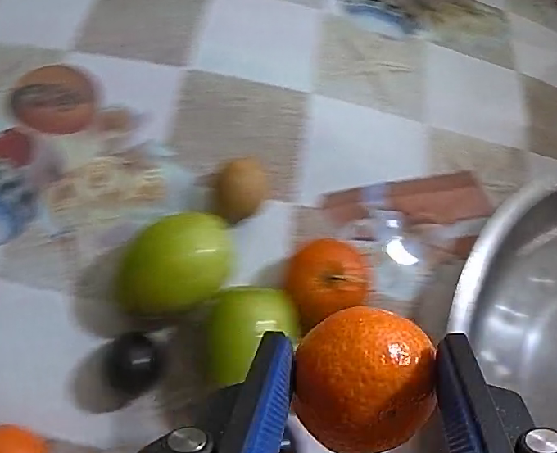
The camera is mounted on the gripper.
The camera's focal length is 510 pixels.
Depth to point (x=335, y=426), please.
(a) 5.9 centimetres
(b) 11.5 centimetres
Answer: b
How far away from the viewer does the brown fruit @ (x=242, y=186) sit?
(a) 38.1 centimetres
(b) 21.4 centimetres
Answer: b
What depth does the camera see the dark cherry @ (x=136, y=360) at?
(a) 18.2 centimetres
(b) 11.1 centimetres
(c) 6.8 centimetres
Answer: a
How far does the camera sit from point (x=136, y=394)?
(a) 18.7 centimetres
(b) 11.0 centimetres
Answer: a
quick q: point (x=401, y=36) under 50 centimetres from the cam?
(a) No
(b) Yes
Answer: b
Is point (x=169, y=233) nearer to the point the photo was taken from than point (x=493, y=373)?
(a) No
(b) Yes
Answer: b
